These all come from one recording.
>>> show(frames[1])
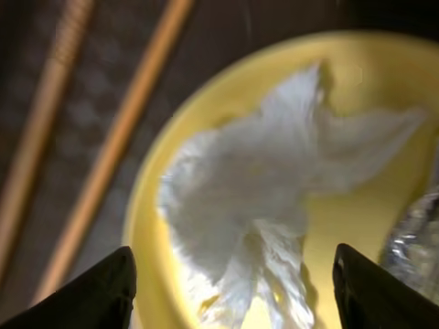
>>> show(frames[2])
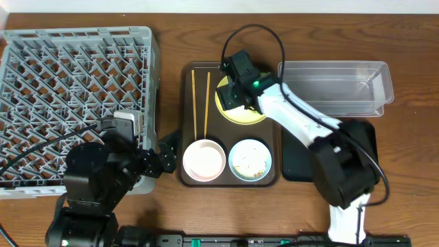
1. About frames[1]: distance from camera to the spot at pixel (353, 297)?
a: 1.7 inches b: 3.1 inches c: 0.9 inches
b
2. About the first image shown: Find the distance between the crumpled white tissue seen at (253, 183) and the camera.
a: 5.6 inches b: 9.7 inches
a
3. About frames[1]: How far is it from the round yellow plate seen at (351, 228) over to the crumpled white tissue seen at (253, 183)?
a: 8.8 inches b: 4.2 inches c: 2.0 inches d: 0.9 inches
c
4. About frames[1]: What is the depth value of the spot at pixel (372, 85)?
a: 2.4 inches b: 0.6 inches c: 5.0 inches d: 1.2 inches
c
